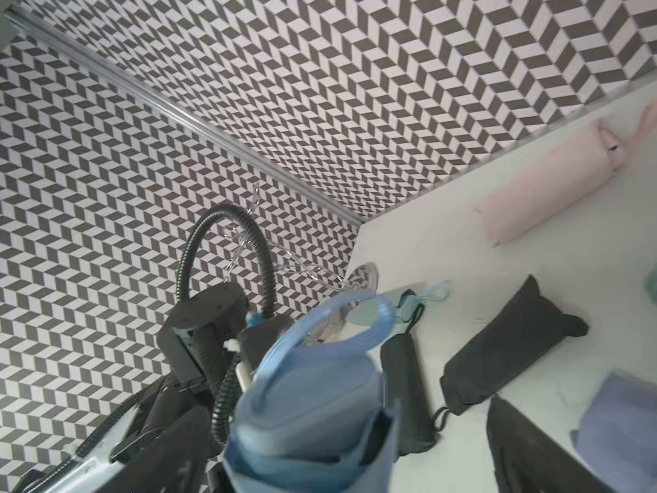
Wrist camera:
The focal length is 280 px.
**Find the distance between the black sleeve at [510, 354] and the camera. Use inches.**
12.6

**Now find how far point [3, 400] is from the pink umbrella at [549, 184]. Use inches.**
39.6

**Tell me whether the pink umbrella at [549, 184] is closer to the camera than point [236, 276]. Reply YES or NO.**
YES

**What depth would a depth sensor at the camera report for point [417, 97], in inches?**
19.3

